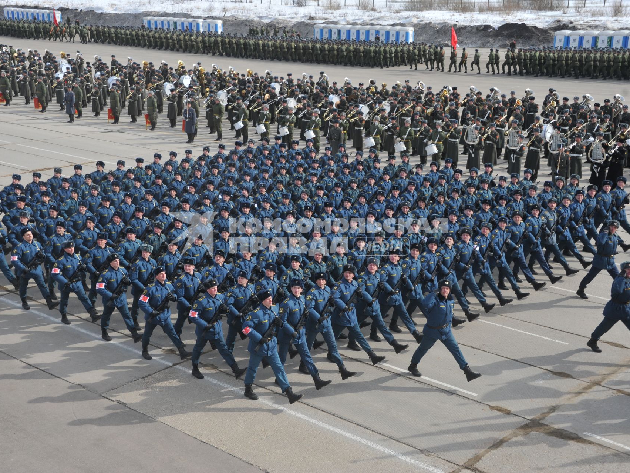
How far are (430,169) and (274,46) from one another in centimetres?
3157

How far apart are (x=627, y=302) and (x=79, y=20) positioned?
253 ft

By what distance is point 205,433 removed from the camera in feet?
30.1

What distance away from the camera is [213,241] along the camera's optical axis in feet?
47.2

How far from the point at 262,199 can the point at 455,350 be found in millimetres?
6915

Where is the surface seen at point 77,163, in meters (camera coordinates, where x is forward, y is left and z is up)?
(24.26, 7.97, 2.45)

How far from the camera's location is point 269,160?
1908 centimetres

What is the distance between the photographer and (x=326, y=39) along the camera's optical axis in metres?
47.8

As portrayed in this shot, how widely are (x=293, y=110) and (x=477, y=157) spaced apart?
24.5ft

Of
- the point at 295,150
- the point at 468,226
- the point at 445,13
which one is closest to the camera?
the point at 468,226

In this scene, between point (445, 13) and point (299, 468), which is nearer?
point (299, 468)

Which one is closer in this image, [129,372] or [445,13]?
[129,372]

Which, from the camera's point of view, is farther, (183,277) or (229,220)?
(229,220)

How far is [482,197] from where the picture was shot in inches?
639

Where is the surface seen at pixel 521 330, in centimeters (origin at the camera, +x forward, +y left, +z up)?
(1239, -351, -159)

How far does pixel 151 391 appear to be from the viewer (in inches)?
402

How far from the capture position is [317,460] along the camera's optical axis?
8.60 metres

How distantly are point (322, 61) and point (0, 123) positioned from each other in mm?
22478

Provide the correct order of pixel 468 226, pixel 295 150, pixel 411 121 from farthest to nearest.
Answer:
pixel 411 121 > pixel 295 150 > pixel 468 226

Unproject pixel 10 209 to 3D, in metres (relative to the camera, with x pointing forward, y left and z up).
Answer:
(15.80, 6.67, 0.60)

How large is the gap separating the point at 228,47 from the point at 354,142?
1091 inches

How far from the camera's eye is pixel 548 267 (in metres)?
14.2

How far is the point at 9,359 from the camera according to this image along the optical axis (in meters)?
11.1
